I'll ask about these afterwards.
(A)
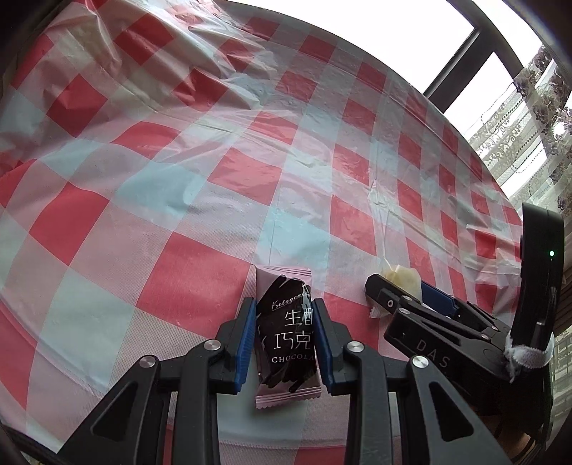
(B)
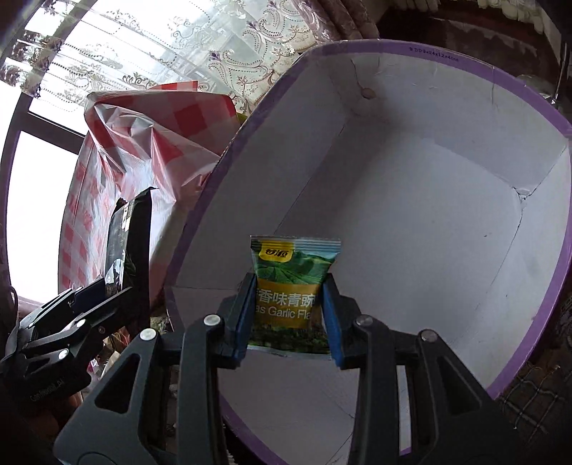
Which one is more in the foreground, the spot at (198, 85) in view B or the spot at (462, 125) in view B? the spot at (462, 125) in view B
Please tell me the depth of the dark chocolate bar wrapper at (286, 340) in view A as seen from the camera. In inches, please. 4.0 inches
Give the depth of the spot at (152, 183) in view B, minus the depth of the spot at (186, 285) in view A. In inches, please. 3.7 inches
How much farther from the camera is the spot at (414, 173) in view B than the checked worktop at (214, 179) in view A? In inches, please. 1.2 inches
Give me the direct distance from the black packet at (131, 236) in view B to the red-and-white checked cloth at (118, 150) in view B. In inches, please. 10.9 inches
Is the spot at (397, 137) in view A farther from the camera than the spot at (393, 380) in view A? yes
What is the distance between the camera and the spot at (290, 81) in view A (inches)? 10.9 inches
